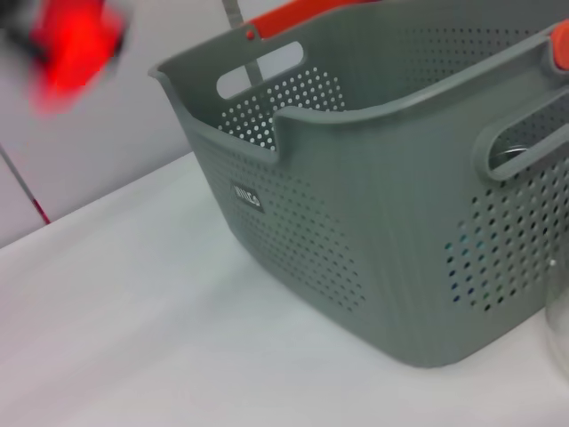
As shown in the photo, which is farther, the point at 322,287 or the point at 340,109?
the point at 340,109

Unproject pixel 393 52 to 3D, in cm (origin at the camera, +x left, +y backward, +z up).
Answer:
(-11.0, -57.4, 17.3)

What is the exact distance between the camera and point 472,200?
29.4 cm

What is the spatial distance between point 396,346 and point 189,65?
0.343m

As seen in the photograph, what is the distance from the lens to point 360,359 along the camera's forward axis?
0.390 m

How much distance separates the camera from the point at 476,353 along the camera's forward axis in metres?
0.361

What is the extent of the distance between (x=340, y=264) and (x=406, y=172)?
0.319ft

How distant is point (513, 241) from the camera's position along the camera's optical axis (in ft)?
1.063

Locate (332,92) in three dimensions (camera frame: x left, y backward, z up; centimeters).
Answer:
(-5.0, -63.0, 14.5)

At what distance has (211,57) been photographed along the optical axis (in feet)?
1.804

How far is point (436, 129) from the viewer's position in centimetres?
26.2

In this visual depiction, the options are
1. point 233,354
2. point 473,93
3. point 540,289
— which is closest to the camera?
point 473,93

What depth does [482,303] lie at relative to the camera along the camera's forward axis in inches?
13.28

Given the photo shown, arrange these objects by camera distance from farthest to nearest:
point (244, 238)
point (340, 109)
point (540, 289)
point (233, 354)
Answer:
point (340, 109), point (244, 238), point (233, 354), point (540, 289)

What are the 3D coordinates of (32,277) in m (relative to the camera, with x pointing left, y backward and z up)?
(0.317, -0.671, -0.076)

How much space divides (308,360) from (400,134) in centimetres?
21.2

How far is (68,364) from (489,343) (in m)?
0.367

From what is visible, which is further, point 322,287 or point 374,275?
point 322,287

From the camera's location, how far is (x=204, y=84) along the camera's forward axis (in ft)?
1.821

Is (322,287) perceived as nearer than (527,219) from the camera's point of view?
No

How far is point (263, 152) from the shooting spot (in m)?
0.345

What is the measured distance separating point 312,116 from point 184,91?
0.307m

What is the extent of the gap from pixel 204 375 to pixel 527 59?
0.318m
